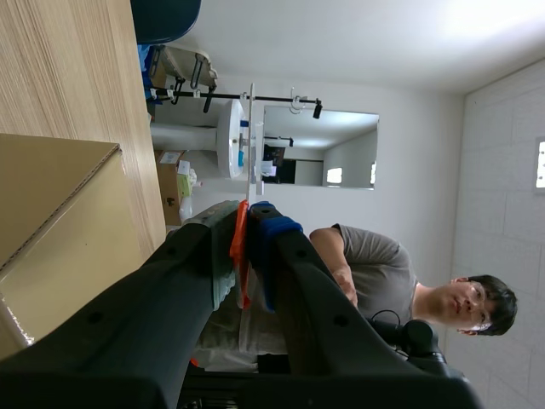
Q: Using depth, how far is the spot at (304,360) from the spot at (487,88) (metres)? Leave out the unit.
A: 2.70
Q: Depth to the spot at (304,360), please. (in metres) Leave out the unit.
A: 0.07
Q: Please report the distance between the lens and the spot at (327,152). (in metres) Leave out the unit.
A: 2.71
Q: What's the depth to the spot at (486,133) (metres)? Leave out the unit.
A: 2.22
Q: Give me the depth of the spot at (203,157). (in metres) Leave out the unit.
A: 2.40
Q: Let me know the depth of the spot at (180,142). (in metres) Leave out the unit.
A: 2.30
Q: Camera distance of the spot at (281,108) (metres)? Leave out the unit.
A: 2.51
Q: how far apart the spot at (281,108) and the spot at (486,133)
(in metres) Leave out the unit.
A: 1.43
